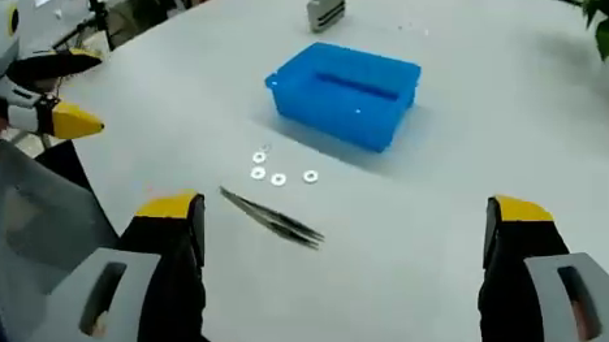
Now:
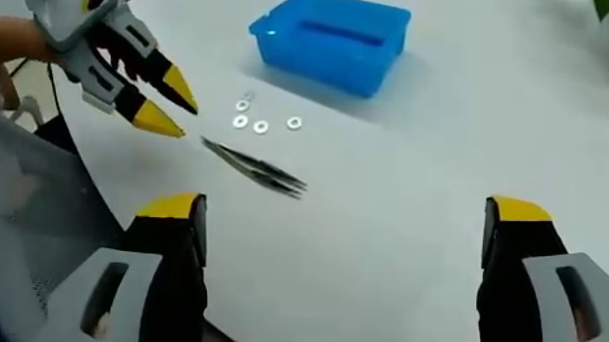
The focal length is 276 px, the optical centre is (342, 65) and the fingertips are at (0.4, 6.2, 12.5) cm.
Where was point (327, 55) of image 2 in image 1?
[340, 111]
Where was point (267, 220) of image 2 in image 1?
[286, 267]
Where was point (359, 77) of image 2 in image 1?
[372, 132]
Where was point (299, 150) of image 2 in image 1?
[316, 203]
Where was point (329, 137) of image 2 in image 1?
[344, 190]
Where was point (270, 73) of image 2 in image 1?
[285, 125]
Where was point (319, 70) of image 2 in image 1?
[333, 125]
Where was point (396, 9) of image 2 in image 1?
[406, 64]
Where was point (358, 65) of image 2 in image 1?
[371, 120]
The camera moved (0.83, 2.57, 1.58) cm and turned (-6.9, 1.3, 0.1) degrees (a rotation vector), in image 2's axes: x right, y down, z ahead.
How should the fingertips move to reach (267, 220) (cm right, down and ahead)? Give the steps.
Same point in image 1: (286, 267)
Lens distortion: noticeable, but triangulation still works here
Corrected for the turn = (286, 267) rotated by (6.9, -1.3, -0.1) degrees = (284, 221)
Disparity in x = 284 − 267 = 17 px
Pixels from centre = 284 − 342 = -58 px
Depth = (focal length × move right − pixels from centre × move ahead) ÷ disparity = (276 × 0.83 − (-58) × 1.58) ÷ 17 = (229.08 − (-91.64)) ÷ 17 = 320.72 ÷ 17 = 18.9 cm
Right of the camera ≈ -6.0 cm
Down from the camera ≈ 12.3 cm
Offset = (right, down, depth) − fingertips = (-6.0, 12.3, 18.9) − (0.4, 6.2, 12.5) = (-6.4, 6.1, 6.4) cm
Between the fingers? no
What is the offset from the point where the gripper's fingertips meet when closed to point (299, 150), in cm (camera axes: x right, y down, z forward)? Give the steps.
Same point in image 1: (316, 203)
Lens distortion: too large to triangulate
Depth by eye ≈ 24.3 cm
Right of the camera ≈ -3.9 cm
Down from the camera ≈ 7.8 cm
Offset = (right, down, depth) − fingertips = (-3.9, 7.8, 24.3) − (0.4, 6.2, 12.5) = (-4.3, 1.6, 11.8) cm
Between the fingers? no
